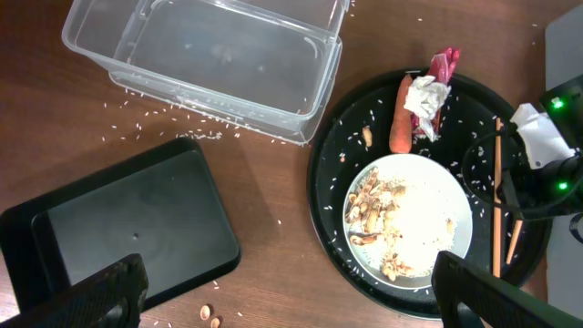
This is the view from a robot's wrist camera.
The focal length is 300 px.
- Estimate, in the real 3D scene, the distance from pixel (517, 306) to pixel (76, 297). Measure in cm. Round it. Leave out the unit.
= 10
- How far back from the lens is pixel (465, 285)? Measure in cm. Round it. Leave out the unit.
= 8
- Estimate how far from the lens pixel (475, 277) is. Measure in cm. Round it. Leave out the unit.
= 7
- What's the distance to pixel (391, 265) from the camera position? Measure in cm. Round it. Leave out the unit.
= 41
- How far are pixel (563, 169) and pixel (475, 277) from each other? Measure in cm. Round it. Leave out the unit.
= 33
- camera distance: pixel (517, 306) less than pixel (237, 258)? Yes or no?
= Yes.
